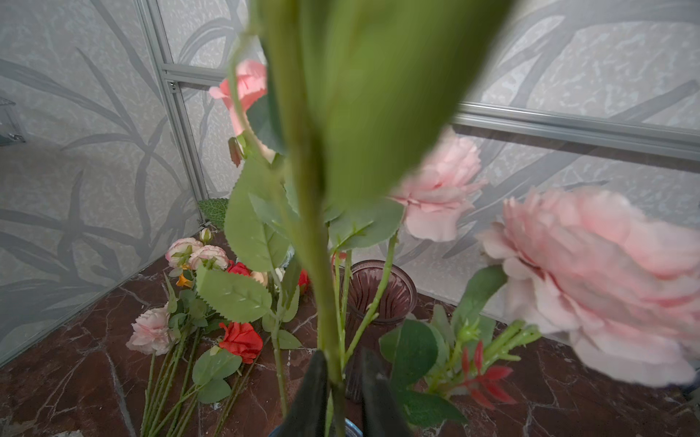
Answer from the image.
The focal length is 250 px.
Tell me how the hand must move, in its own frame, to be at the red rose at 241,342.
left 16.1 cm, down 26.8 cm, forward 22.2 cm

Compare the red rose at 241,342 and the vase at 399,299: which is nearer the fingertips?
the vase

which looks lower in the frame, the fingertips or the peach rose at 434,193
the fingertips

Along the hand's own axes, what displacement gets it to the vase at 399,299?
right 8.2 cm, down 14.9 cm, forward 18.7 cm

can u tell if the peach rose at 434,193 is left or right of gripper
right

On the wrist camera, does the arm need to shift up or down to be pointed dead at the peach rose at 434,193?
up

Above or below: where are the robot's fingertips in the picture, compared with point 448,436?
above

